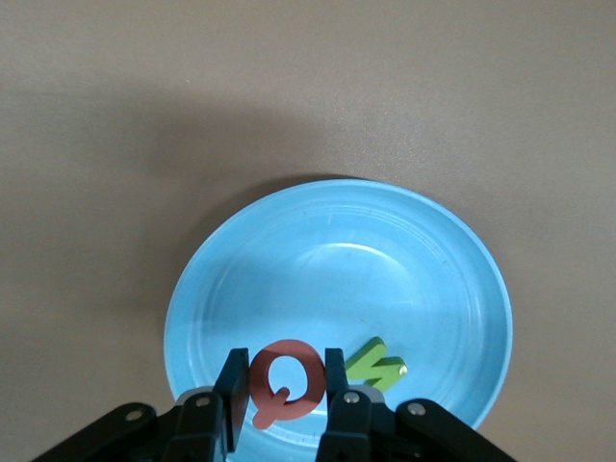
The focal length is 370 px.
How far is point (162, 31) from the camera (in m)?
0.19
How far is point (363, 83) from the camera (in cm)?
20.2
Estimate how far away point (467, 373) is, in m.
0.23
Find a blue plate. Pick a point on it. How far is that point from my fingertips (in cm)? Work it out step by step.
Where the fingertips would meet: at (285, 368), depth ≈ 16.4 cm
Blue plate: at (339, 264), depth ≈ 21.9 cm
Ahead = object depth − fingertip depth = 21.9 − 16.4 = 5.5 cm
Right of the fingertips ≈ 2.8 cm
Down from the fingertips ≈ -4.1 cm
Total distance = √(ahead² + right² + down²) = √(5.5² + 2.8² + (-4.1)²) = 7.4 cm
